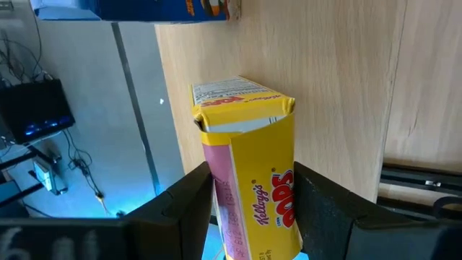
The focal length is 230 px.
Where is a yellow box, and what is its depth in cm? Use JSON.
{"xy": [249, 166], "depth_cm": 8.5}
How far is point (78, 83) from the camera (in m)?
2.074
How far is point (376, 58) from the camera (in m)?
0.147
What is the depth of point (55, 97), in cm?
220.4
